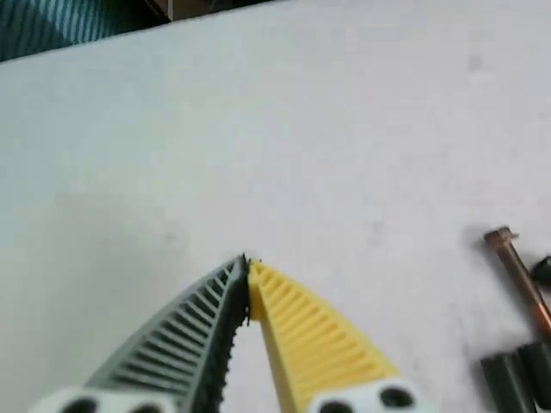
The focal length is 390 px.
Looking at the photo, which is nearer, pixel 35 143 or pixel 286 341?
pixel 286 341

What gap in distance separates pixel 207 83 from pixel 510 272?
0.857ft

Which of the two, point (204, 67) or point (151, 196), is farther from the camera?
point (204, 67)

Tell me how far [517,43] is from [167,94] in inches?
10.82

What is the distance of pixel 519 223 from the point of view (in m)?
0.240

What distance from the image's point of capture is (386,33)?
311 millimetres

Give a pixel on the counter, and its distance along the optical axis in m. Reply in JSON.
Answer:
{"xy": [259, 129], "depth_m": 0.301}

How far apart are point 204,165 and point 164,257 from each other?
2.97 inches

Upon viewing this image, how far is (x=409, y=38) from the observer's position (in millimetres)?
304

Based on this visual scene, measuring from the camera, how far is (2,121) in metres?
0.360

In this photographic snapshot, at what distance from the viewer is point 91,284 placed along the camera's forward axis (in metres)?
0.282

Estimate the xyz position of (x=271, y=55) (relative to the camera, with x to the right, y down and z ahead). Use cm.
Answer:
(-0.4, -12.6, 32.5)

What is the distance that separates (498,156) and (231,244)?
189 mm

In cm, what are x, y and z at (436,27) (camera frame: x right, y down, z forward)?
(12.3, -13.9, 30.3)

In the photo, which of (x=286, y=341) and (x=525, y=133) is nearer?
(x=286, y=341)

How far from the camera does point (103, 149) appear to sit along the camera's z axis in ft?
1.064

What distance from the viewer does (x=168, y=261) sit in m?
0.276

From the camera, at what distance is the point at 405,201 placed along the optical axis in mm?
259
